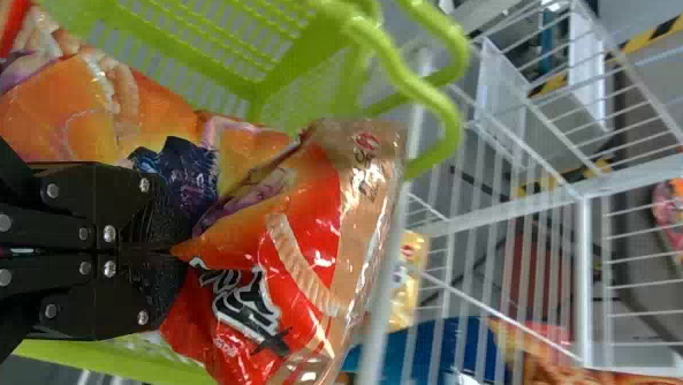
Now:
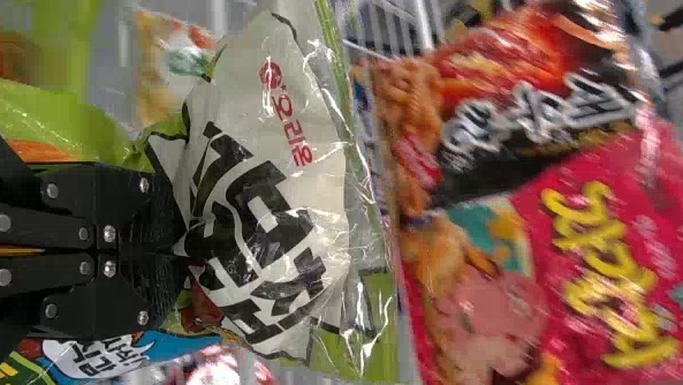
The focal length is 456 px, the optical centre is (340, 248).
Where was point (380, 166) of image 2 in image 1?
out of view
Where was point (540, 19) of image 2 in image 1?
out of view
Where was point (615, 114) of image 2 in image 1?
out of view
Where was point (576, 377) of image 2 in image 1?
out of view
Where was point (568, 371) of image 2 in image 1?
out of view
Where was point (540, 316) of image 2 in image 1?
out of view
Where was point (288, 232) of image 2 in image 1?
out of view
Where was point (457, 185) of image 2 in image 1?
out of view
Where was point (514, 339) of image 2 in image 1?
out of view
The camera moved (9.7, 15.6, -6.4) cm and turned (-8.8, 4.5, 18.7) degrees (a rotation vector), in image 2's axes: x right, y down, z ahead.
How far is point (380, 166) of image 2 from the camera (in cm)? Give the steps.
In image 1: out of view, so can't triangulate
Depth ≈ 41.0 cm
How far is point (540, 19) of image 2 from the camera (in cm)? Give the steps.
In image 1: out of view, so can't triangulate
Depth ≈ 35.3 cm
